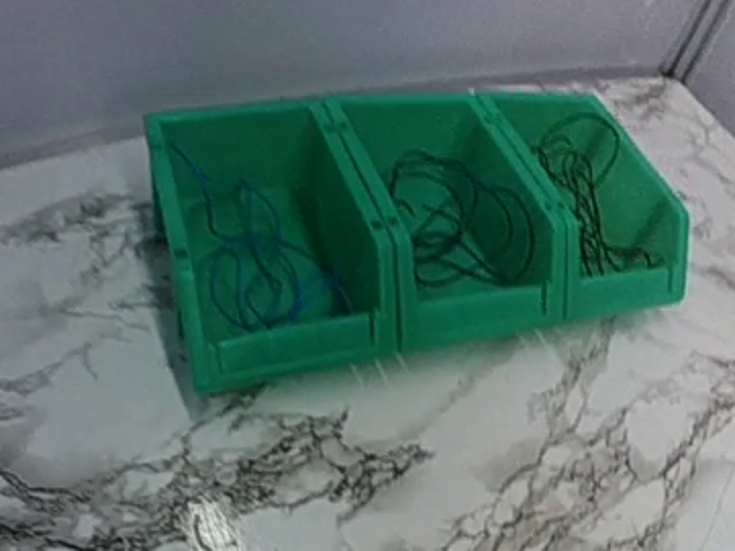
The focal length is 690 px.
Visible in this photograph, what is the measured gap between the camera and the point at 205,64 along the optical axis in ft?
1.771

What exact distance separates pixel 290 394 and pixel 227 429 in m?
0.045

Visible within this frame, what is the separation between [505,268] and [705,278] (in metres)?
0.213

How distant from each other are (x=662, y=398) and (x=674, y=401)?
12 millimetres

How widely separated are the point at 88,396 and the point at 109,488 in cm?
6.1

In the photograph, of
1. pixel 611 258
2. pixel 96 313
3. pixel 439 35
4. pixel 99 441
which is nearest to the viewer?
pixel 99 441

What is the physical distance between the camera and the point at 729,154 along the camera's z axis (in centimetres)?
70.9

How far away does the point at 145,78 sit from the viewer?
52.2 centimetres

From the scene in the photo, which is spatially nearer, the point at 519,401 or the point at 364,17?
the point at 519,401

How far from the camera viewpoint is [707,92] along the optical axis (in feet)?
2.671

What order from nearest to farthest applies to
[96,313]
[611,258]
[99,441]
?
[99,441] < [96,313] < [611,258]

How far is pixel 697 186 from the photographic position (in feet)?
2.120

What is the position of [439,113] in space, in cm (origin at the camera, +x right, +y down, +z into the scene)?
(5.5, -12.0, 50.2)

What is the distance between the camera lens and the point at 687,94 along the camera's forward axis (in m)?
0.775

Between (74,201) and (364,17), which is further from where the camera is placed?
(364,17)

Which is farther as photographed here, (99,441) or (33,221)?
(33,221)

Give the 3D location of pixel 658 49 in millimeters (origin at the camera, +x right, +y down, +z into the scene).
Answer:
(371, -288, 797)

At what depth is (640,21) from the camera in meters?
0.741

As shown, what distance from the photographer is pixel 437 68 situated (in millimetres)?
666

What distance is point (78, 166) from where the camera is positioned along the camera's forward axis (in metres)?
0.493

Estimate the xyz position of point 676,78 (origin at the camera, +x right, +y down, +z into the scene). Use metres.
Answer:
(0.410, -0.263, 0.830)

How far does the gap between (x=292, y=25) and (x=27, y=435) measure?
0.385 metres

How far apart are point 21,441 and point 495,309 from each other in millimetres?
294
